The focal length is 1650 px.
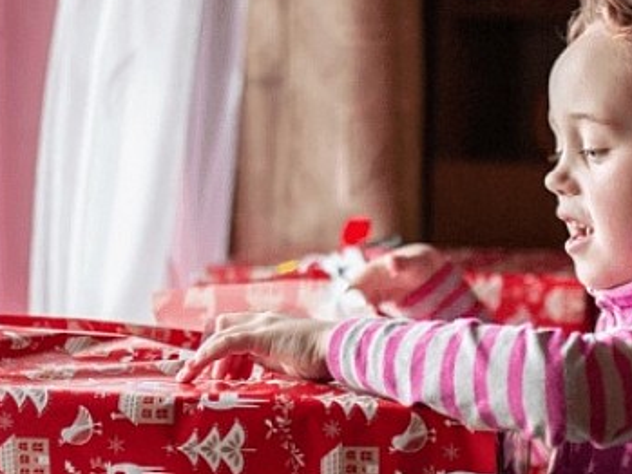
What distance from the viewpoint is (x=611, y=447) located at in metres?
1.02

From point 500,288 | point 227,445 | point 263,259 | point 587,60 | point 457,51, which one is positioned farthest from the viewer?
point 457,51

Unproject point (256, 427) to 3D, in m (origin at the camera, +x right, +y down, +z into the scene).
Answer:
(-0.03, 0.10, 0.90)

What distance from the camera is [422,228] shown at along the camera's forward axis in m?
2.76

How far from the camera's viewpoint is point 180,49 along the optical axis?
1883 millimetres

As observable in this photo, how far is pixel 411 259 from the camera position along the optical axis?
1.34m

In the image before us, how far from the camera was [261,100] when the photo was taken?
225 centimetres

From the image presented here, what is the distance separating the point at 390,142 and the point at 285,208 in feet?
0.55

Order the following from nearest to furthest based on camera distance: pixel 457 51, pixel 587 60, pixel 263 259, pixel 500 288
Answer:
pixel 587 60 → pixel 500 288 → pixel 263 259 → pixel 457 51

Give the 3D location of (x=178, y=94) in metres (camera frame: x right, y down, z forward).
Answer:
(-0.16, -0.16, 1.88)

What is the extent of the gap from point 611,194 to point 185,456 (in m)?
0.33

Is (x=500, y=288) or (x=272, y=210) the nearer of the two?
(x=500, y=288)

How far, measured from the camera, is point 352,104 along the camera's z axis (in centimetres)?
221

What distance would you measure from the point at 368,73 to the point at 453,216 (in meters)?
0.59

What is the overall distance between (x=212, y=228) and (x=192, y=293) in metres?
0.53

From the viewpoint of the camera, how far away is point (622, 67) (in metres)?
1.05

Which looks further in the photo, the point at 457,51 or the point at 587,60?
the point at 457,51

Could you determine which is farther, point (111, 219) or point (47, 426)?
point (111, 219)

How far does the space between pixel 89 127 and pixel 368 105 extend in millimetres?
518

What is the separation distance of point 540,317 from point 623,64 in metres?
0.66

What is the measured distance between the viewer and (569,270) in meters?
1.86

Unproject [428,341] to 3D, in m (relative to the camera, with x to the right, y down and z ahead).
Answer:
(0.06, 0.06, 0.91)

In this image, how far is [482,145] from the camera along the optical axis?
296cm
